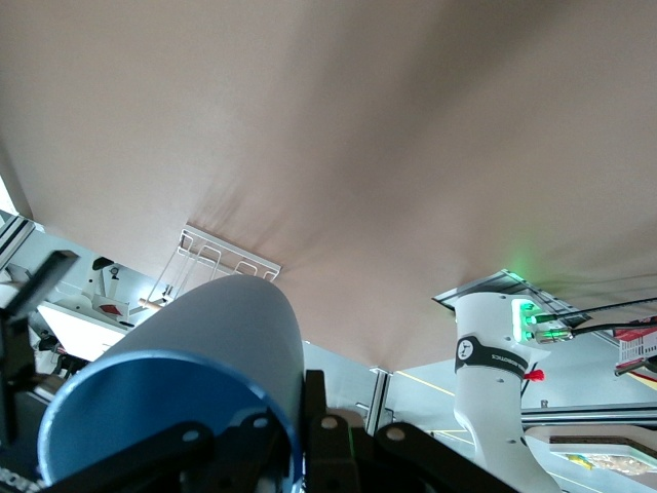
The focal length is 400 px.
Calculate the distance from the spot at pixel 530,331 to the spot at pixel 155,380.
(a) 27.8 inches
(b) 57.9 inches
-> (a) 27.8 inches
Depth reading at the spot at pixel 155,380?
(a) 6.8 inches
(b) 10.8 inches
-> (a) 6.8 inches
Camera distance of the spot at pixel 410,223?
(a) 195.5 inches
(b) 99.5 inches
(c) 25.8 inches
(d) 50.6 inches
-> (c) 25.8 inches
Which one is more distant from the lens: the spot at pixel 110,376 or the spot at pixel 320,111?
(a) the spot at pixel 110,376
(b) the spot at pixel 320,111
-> (b) the spot at pixel 320,111
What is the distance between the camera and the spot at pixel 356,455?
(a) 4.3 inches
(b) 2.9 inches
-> (a) 4.3 inches
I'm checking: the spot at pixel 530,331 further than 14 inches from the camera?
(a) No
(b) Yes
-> (b) Yes
